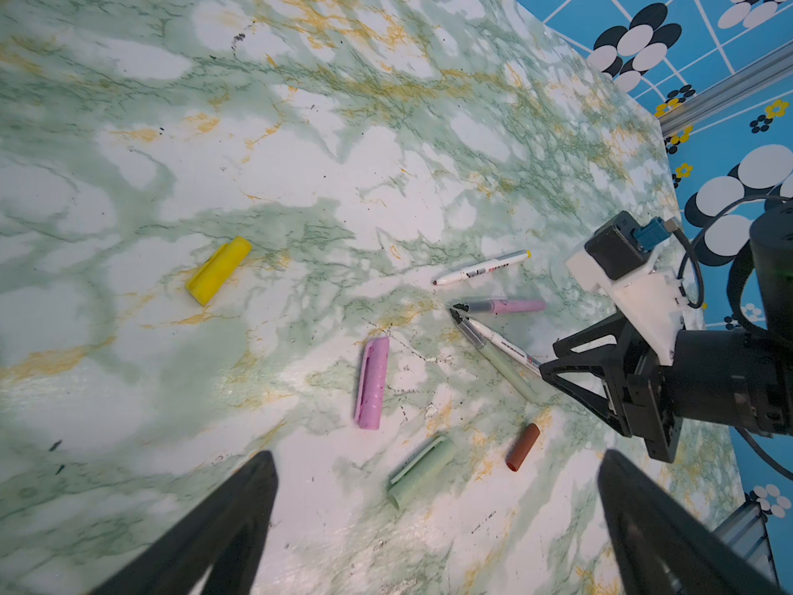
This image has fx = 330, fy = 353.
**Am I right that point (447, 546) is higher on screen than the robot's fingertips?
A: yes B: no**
B

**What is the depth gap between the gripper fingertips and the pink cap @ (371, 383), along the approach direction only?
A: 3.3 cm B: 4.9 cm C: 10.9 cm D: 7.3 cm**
C

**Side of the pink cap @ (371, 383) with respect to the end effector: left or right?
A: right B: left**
B

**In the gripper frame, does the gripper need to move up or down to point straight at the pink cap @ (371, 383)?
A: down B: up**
A

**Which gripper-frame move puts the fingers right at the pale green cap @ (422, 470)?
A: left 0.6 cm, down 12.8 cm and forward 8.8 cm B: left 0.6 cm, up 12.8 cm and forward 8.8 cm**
A

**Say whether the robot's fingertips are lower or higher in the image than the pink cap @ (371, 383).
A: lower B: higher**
A

